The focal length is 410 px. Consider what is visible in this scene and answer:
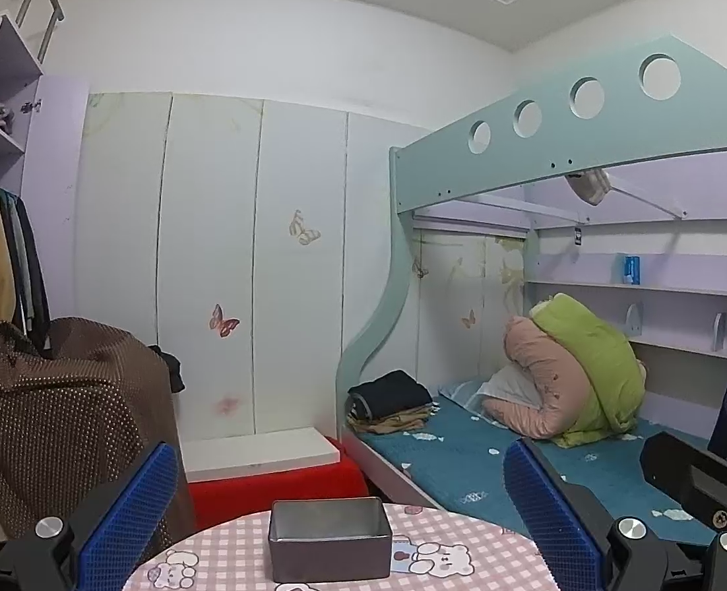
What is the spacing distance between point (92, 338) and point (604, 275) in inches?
87.10

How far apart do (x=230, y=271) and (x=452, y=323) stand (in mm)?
1137

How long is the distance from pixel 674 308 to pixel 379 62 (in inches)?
73.40

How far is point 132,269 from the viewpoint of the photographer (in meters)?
1.44

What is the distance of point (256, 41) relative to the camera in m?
1.63

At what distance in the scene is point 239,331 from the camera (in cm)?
164.5

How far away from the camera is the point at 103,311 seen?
1.39m

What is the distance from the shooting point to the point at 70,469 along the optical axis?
0.70m

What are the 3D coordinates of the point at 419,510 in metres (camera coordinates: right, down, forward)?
(0.091, 0.330, 0.566)

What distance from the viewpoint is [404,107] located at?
1.97 m

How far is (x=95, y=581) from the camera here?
54 millimetres

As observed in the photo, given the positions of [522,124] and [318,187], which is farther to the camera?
[318,187]

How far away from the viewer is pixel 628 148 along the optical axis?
31.30 inches

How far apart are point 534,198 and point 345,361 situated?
1.48m

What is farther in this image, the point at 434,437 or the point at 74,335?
the point at 434,437

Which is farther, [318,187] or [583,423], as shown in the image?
[318,187]

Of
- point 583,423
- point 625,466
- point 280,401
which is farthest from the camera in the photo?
point 280,401

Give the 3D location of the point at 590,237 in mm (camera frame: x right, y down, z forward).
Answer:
(1202, -325, 1923)

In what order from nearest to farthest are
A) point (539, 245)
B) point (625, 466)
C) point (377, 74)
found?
point (625, 466) → point (377, 74) → point (539, 245)

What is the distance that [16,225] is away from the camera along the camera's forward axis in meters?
1.00

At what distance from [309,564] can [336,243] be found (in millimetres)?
1518

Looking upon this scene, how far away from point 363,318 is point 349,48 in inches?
54.48

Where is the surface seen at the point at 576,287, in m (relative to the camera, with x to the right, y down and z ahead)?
(1.137, -0.058, 1.971)
